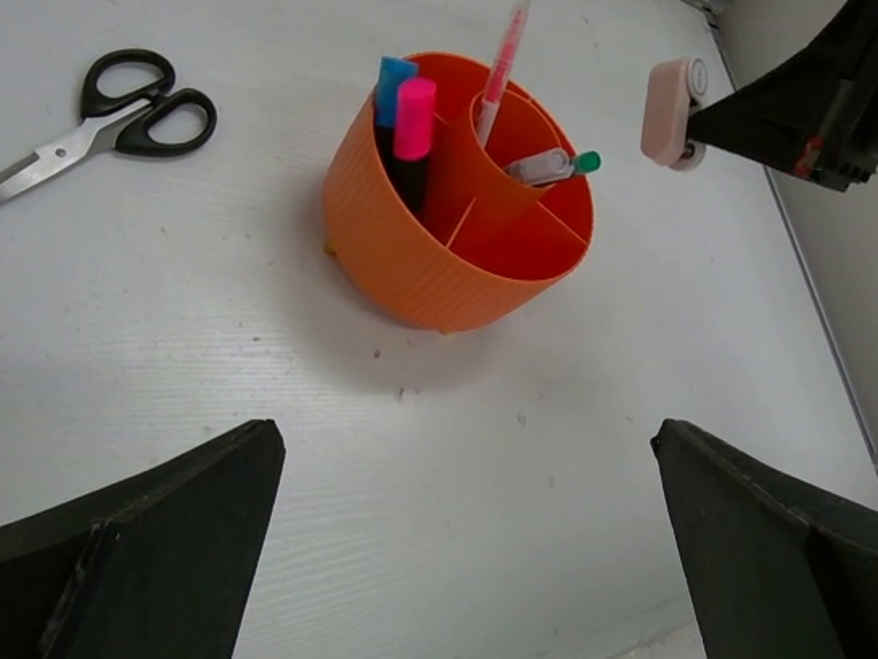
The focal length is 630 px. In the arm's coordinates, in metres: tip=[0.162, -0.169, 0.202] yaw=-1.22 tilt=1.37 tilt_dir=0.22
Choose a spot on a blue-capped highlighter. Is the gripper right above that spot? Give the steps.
Blue-capped highlighter: at (393, 81)
Spot straight below the gripper: (255, 549)
Gap right in the image: about 0.006 m
Gap up in the image: about 0.212 m
Image right, in the arm's axes = (cos(yaw), sin(yaw)) = (cos(-1.22), sin(-1.22)) = (0.344, -0.939)
Image up, in the arm's axes = (-sin(yaw), cos(yaw)) = (0.939, 0.344)
Move = gap right * image right + gap up * image up = 0.006 * (0.344, -0.939) + 0.212 * (0.939, 0.344) = (0.201, 0.067) m
New position = tip + move = (0.162, -0.169) + (0.201, 0.067) = (0.363, -0.102) m
Length of the move = sqrt(0.201^2 + 0.067^2) = 0.212 m
Lined up (within 0.02 m)? 0.212 >= 0.02, so no
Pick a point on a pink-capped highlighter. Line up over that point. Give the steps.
Pink-capped highlighter: at (415, 106)
Spot straight below the gripper: (255, 549)
Gap right in the image: about 0.015 m
Gap up in the image: about 0.190 m
Image right, in the arm's axes = (cos(yaw), sin(yaw)) = (cos(-1.22), sin(-1.22)) = (0.344, -0.939)
Image up, in the arm's axes = (-sin(yaw), cos(yaw)) = (0.939, 0.344)
Move = gap right * image right + gap up * image up = 0.015 * (0.344, -0.939) + 0.190 * (0.939, 0.344) = (0.184, 0.051) m
New position = tip + move = (0.162, -0.169) + (0.184, 0.051) = (0.346, -0.118) m
Length of the move = sqrt(0.184^2 + 0.051^2) = 0.191 m
Lined up before the move (within 0.02 m)? 0.191 >= 0.02, so no
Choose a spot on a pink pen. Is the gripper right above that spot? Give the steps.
Pink pen: at (504, 50)
Spot straight below the gripper: (255, 549)
Gap right in the image: about 0.050 m
Gap up in the image: about 0.226 m
Image right, in the arm's axes = (cos(yaw), sin(yaw)) = (cos(-1.22), sin(-1.22)) = (0.344, -0.939)
Image up, in the arm's axes = (-sin(yaw), cos(yaw)) = (0.939, 0.344)
Move = gap right * image right + gap up * image up = 0.050 * (0.344, -0.939) + 0.226 * (0.939, 0.344) = (0.229, 0.031) m
New position = tip + move = (0.162, -0.169) + (0.229, 0.031) = (0.391, -0.138) m
Length of the move = sqrt(0.229^2 + 0.031^2) = 0.231 m
Lined up (within 0.02 m)? 0.231 >= 0.02, so no
